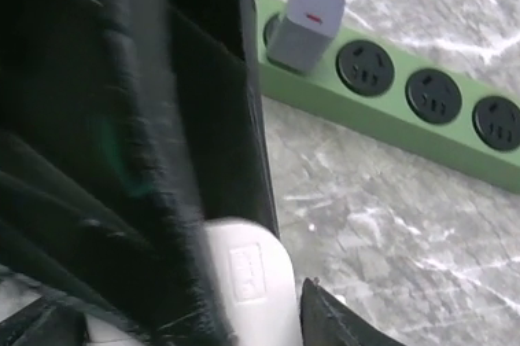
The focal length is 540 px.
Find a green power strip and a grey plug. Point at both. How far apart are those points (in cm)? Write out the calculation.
Green power strip: pixel (419, 102), depth ~ 31.1 cm
Grey plug: pixel (313, 6), depth ~ 26.9 cm
Difference in the image plane ~ 7.9 cm
Depth difference = 31.1 - 26.9 = 4.2 cm
Total distance = sqrt(difference in the image plane**2 + depth difference**2) = sqrt(7.9**2 + 4.2**2) = 8.9 cm
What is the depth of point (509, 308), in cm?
32.6
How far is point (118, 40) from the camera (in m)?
0.084
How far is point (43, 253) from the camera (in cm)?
11.7
